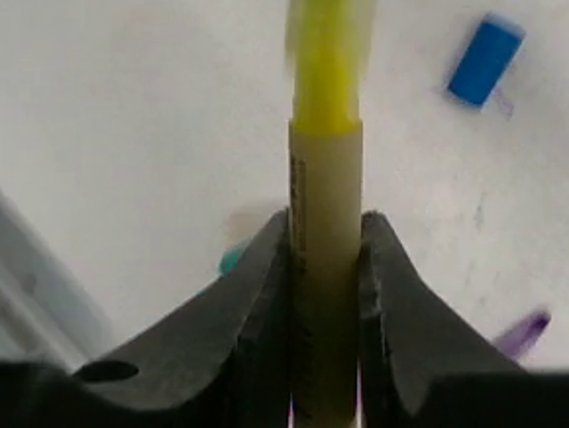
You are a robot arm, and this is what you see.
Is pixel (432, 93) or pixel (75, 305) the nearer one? pixel (432, 93)
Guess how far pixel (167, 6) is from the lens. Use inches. 11.9
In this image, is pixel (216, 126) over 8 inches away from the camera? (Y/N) Y
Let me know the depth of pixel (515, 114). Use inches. 10.7
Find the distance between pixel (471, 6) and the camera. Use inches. 10.5
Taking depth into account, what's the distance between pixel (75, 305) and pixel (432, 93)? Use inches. 7.3
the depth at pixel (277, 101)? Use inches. 11.7
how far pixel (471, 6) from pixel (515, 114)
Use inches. 1.7
